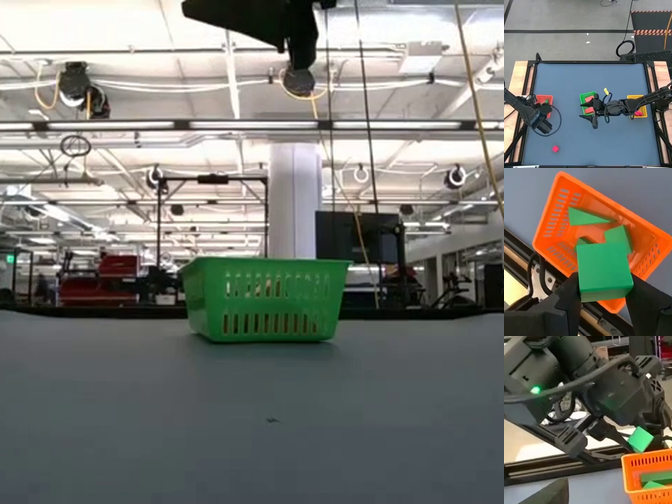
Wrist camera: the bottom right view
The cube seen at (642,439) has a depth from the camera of 36.3cm.
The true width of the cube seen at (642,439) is 3.2cm.
